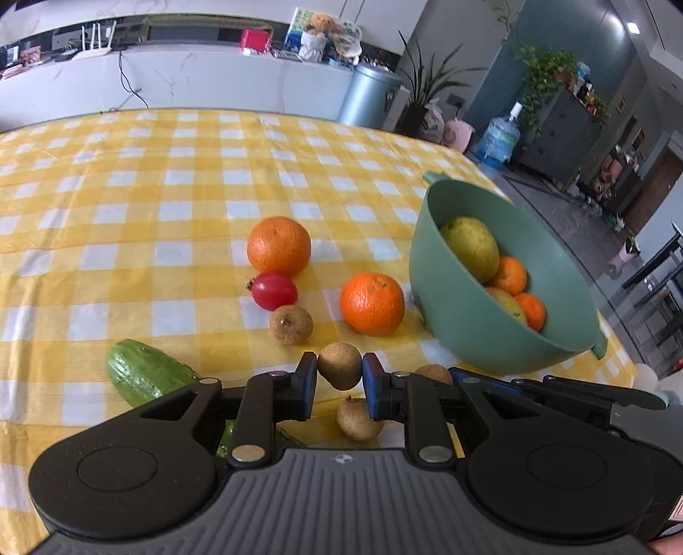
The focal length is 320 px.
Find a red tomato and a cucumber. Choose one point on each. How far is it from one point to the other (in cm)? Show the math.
Red tomato: at (273, 290), depth ≈ 20.5 cm
Cucumber: at (141, 370), depth ≈ 12.8 cm
Difference across the image ≈ 6.5 cm
Depth difference = 20.5 − 12.8 = 7.7 cm
Straight-line distance = √(difference across the image² + depth difference²) = √(6.5² + 7.7²) = 10.1 cm
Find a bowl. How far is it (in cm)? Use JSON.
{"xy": [468, 322], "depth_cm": 19.8}
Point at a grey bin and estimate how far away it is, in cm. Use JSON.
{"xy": [373, 87], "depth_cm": 134.0}
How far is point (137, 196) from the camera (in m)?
0.25
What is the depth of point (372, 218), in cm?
33.8
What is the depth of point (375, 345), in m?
0.23
